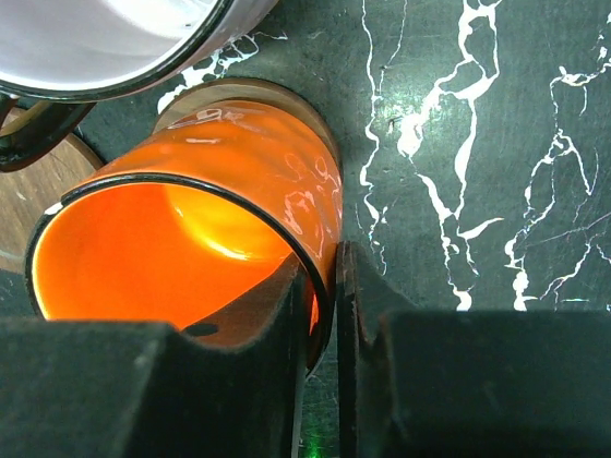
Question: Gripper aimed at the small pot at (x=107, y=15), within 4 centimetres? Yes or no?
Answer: No.

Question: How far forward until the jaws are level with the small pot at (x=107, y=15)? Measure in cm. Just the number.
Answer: 6.1

